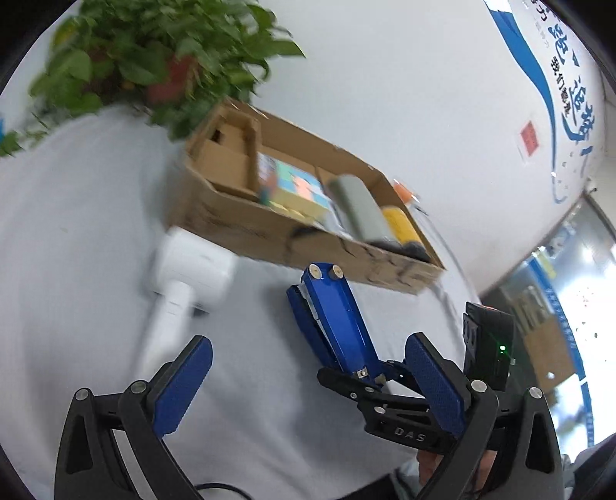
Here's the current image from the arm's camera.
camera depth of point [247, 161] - 29 cm
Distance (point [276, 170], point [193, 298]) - 15 cm
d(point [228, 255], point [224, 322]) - 7 cm
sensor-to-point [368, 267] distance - 32 cm
